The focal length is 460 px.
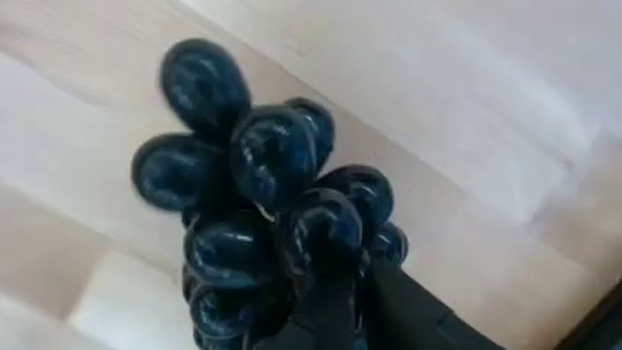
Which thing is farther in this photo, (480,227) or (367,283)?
(480,227)

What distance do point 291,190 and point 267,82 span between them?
64 mm

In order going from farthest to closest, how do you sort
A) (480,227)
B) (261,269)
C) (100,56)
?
(480,227), (100,56), (261,269)

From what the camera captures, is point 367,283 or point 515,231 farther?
point 515,231

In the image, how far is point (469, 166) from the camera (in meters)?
0.173

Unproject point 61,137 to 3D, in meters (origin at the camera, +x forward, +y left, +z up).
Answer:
(0.165, 0.092, 0.014)

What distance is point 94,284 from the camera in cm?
18.2

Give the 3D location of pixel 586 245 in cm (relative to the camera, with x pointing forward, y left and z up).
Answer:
(18.4, -11.2, -2.9)

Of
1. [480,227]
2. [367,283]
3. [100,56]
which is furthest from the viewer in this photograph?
[480,227]

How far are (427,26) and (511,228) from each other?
85mm

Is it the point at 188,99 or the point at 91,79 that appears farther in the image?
the point at 91,79

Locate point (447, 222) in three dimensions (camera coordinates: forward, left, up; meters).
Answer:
(0.179, -0.054, -0.019)

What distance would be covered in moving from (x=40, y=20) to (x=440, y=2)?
0.445 ft

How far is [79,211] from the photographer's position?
17.3 centimetres

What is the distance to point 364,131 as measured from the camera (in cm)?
16.8

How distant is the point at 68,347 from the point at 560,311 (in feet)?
0.698

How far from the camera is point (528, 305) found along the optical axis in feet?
0.624

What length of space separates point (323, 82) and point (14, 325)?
16.4 cm

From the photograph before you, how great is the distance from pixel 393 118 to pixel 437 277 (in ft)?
0.224

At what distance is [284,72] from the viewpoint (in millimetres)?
162

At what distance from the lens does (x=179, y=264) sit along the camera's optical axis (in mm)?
180

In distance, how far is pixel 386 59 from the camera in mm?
162

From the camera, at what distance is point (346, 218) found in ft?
0.345
